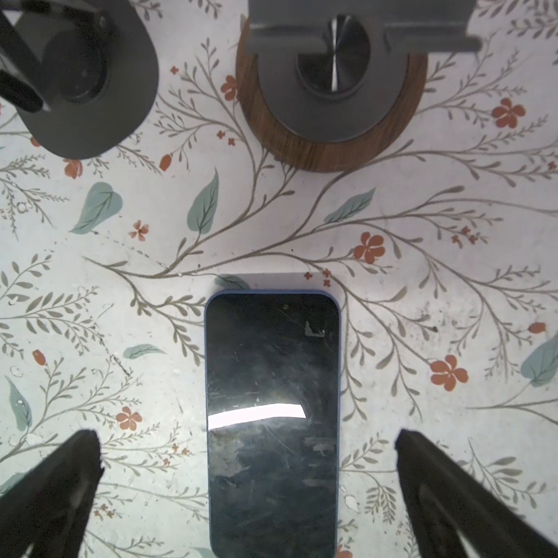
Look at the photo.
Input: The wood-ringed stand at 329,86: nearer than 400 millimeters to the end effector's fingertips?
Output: yes
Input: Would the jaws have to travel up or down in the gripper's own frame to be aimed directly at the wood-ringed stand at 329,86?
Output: up
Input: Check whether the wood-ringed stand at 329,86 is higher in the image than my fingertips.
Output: yes
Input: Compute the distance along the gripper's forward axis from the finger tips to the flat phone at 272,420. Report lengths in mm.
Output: 55 millimeters
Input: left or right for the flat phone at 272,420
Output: right
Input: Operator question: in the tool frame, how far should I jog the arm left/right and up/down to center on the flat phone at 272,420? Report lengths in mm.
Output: right by 12 millimeters / down by 54 millimeters
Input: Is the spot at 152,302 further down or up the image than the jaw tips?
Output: up
